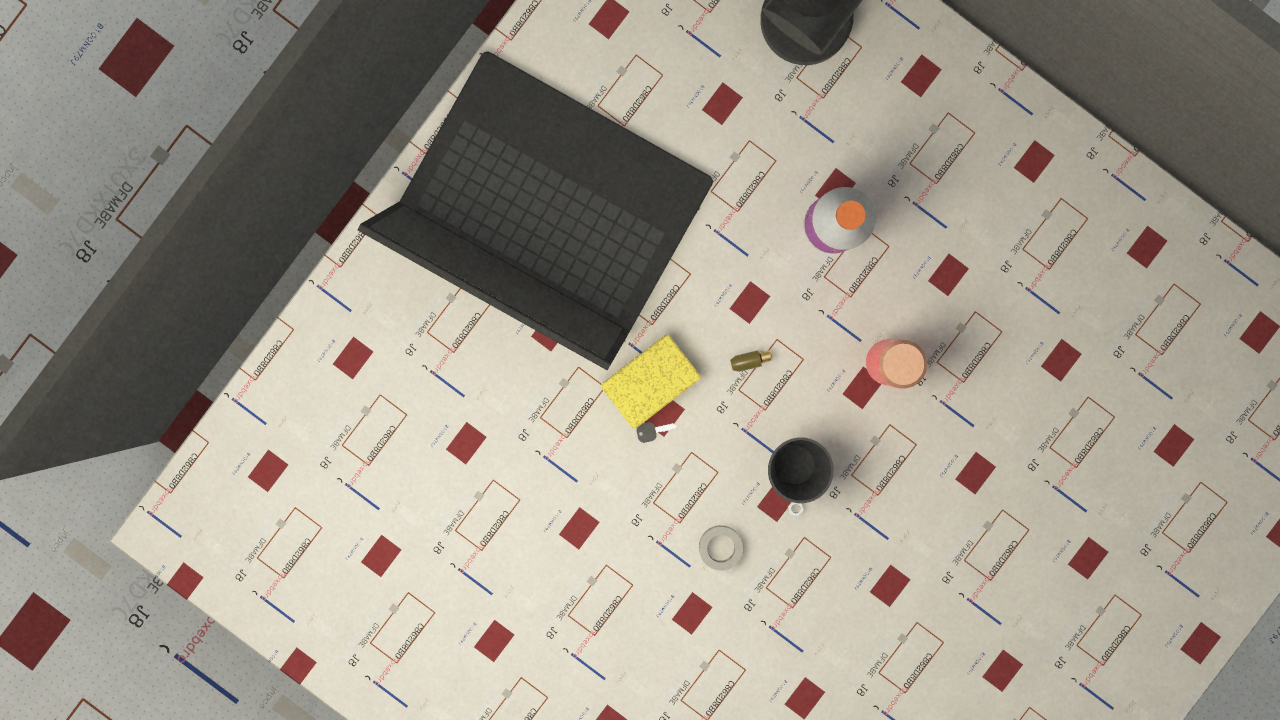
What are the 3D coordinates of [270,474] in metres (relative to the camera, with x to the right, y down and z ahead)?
(-0.427, 0.132, 2.328)

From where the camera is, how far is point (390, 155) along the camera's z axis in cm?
303.6

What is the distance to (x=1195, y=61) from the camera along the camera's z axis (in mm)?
1903

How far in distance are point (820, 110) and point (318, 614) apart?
32.35 inches

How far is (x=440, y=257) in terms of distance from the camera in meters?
2.173

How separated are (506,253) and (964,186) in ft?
1.749

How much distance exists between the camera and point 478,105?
2.308 metres

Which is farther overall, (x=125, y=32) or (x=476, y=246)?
(x=125, y=32)

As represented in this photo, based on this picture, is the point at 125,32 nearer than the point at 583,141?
No

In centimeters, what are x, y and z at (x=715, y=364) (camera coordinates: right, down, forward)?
(8.7, 0.5, 232.5)

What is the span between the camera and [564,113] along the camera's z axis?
2.308m

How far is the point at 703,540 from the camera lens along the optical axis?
90.94 inches

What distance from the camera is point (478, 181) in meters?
2.309

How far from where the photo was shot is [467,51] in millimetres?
3033

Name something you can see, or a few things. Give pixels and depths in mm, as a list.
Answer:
- can [896, 363]: 2191 mm
- laptop [544, 210]: 2310 mm

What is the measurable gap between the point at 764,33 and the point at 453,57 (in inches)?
33.71

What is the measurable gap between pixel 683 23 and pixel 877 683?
794mm
